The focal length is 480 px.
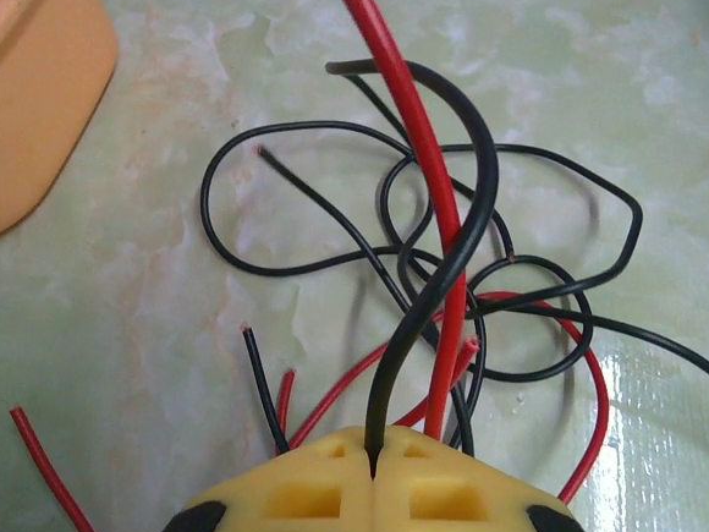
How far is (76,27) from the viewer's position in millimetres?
198

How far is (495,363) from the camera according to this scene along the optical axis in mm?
165

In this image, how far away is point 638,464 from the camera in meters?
0.148

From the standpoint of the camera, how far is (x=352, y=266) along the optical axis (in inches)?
7.30

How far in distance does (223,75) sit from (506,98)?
136 mm

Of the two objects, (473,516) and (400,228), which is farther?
(400,228)

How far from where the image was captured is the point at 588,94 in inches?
8.61

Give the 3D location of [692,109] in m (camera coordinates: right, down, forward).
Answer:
(0.153, -0.071, 0.211)

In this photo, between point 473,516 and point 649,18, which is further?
point 649,18

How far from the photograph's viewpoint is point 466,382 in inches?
6.34

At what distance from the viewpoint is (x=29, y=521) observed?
0.151 m

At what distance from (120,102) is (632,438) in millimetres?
255

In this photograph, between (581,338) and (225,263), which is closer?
(581,338)

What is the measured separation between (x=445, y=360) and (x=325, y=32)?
213 millimetres

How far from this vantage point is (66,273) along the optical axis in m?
0.191

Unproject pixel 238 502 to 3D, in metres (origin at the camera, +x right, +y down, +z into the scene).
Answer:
(-0.015, 0.031, 0.063)

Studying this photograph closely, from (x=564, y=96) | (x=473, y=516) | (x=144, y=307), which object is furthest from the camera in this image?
(x=564, y=96)

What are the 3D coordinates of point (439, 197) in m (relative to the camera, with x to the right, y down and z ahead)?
(0.013, -0.010, 0.072)

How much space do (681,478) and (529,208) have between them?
107 mm

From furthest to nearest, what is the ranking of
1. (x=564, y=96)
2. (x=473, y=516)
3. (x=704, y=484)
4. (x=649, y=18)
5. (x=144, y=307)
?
(x=649, y=18) → (x=564, y=96) → (x=144, y=307) → (x=704, y=484) → (x=473, y=516)

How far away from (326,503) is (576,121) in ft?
0.661

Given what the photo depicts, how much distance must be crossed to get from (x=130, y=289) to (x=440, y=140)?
142mm

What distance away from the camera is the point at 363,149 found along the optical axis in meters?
0.211
